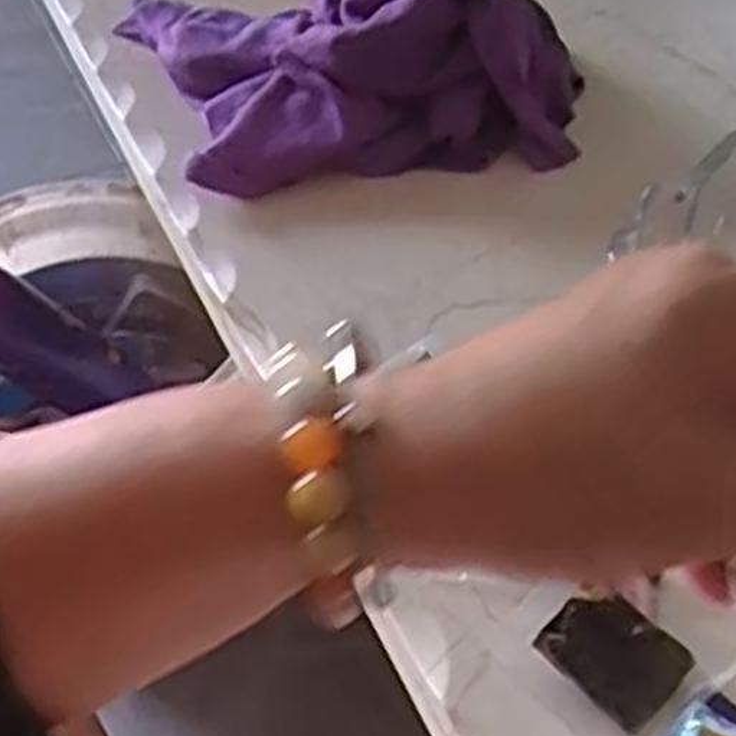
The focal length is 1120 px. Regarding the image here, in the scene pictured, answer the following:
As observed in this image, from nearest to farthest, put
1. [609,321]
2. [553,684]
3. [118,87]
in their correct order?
[609,321] < [553,684] < [118,87]

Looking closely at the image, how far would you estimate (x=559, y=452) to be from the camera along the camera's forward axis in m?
0.21

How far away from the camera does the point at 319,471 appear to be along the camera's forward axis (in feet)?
0.69

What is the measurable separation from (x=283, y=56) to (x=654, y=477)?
0.37 meters

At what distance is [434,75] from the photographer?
0.53 meters

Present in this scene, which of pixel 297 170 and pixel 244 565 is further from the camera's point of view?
pixel 297 170

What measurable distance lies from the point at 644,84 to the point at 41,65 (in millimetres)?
922

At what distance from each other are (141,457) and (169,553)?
20mm

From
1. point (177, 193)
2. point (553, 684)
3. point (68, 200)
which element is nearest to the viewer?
point (553, 684)

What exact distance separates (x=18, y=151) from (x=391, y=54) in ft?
2.72

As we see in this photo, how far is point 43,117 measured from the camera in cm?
126.7

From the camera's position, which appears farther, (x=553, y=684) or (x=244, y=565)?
(x=553, y=684)

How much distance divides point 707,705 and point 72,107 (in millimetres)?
1096

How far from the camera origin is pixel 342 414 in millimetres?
213

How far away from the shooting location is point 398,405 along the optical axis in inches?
8.54

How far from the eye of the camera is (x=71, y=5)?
2.062 ft

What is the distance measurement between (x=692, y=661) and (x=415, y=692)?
8.9 centimetres

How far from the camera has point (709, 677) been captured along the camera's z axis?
0.37 m

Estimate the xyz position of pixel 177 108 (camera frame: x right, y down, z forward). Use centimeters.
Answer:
(-9.5, -13.0, 55.6)

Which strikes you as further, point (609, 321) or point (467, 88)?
point (467, 88)

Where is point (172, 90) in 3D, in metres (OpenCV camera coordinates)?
(-0.099, -0.141, 0.565)

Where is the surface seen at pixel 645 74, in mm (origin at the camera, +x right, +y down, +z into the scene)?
(147, -155, 603)

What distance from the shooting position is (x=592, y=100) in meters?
0.58
